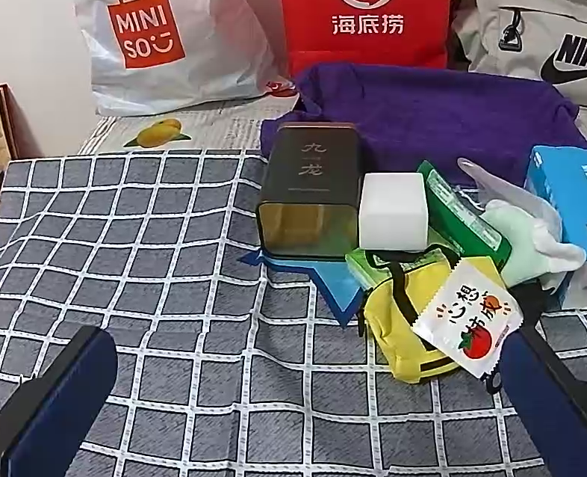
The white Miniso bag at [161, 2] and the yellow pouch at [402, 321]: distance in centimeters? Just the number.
42.8
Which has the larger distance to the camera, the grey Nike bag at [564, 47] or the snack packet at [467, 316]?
grey Nike bag
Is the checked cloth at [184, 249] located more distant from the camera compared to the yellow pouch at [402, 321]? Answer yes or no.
yes
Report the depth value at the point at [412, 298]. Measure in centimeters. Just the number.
30.8
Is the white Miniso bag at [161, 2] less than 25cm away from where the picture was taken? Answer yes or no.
no
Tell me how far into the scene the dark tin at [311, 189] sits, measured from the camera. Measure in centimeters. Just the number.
35.3
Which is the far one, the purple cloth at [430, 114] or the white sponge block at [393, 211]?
purple cloth
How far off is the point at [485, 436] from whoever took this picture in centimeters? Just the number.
25.5
